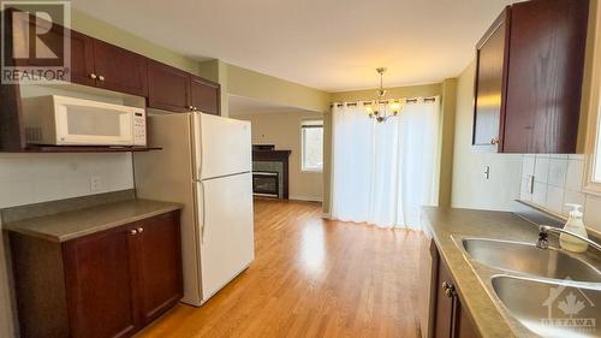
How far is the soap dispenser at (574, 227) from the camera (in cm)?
116.4
